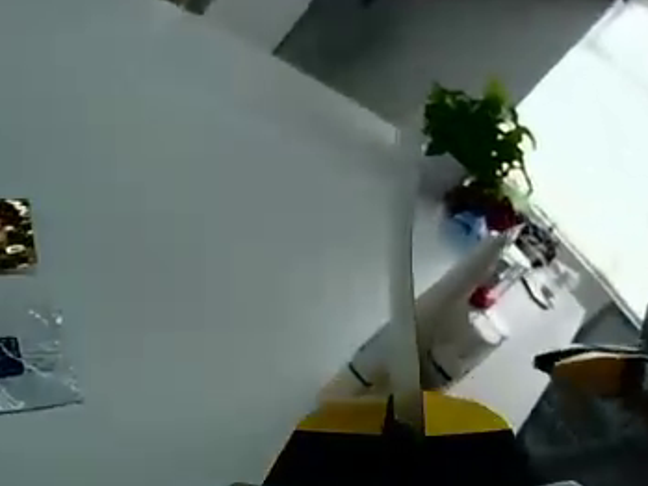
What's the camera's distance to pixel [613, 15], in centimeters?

178.3 cm.

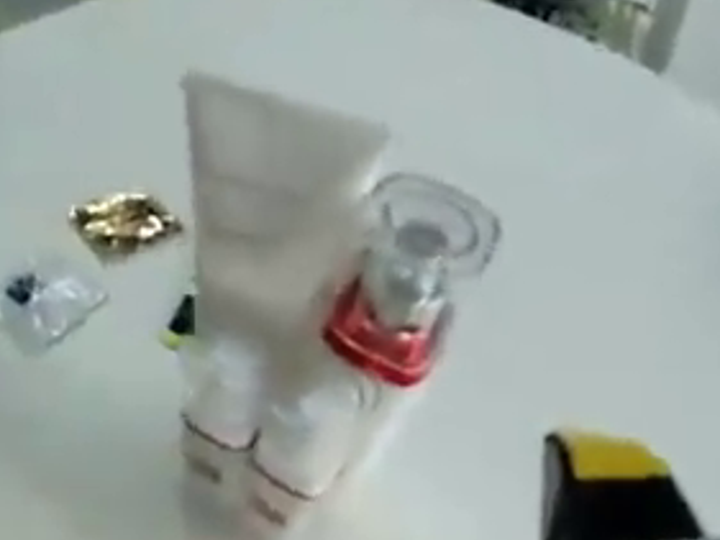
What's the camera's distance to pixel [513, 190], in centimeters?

48.4 cm.

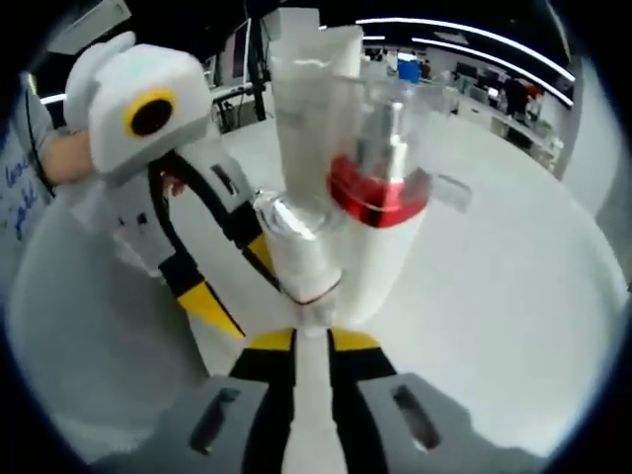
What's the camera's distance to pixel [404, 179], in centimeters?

6.8 cm.

